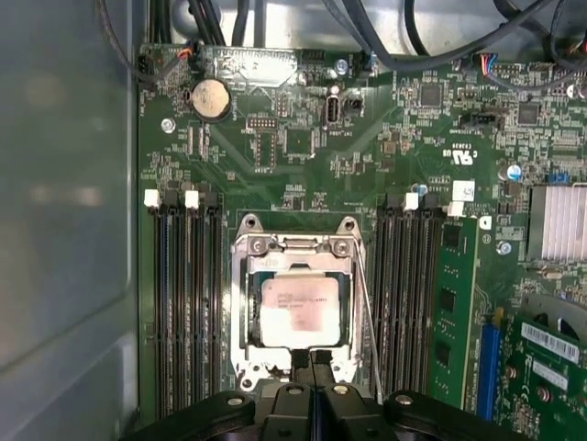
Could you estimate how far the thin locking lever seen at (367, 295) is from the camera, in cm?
It's roughly 20.9 centimetres from the lens.

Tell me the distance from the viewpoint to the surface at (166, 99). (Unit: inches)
Looks like 7.8 inches.

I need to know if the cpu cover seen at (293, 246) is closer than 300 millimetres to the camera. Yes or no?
Yes.

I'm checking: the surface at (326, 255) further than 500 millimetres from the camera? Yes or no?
No.

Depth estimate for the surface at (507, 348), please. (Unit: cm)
It's 19.8 centimetres away.

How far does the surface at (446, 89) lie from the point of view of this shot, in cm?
That's 20.5 centimetres.

